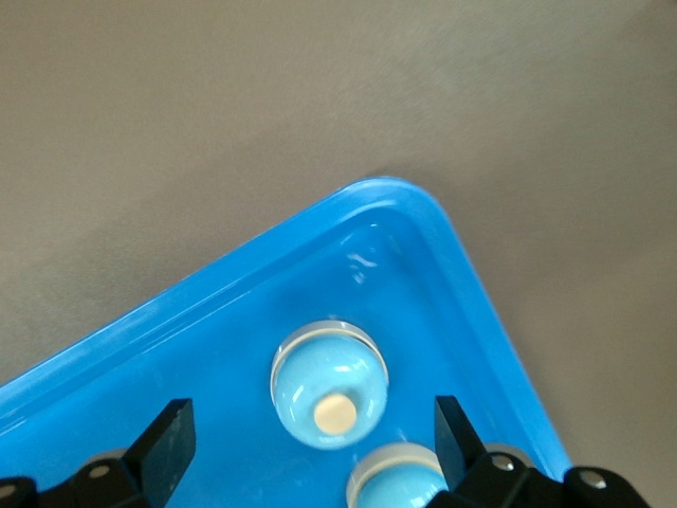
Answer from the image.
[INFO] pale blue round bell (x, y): 329,384
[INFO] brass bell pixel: Not visible.
